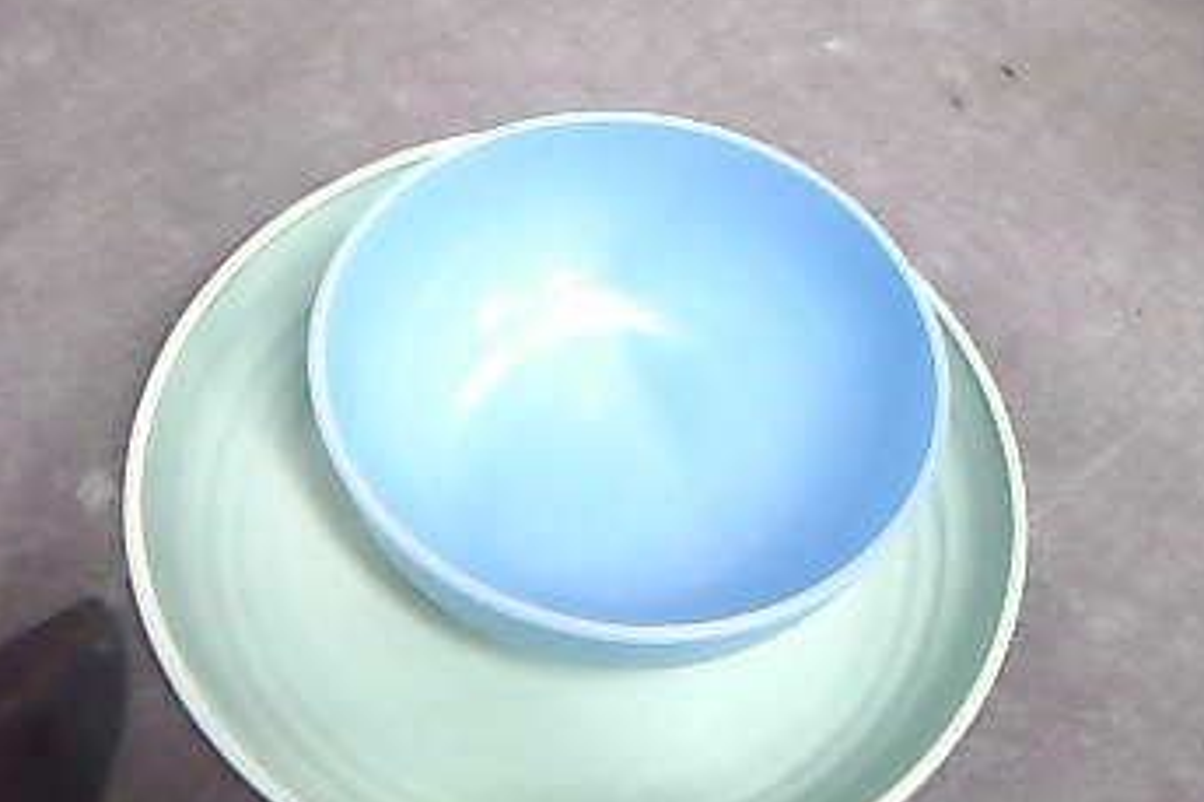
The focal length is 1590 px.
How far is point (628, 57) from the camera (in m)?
0.477
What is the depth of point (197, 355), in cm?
34.3
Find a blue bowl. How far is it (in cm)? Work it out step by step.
Pixel: (635, 372)
Edge pixels: (374, 533), (881, 229)
Apparent size = sqrt((881 - 374)**2 + (533 - 229)**2) = 591 px
Real size ~ 13.3 cm
Depth = focal length * real size / apparent size = 1590 * 13.3 / 591 = 35.8 cm
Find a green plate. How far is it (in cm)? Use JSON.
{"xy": [488, 775], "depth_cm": 32.0}
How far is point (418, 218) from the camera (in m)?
0.360
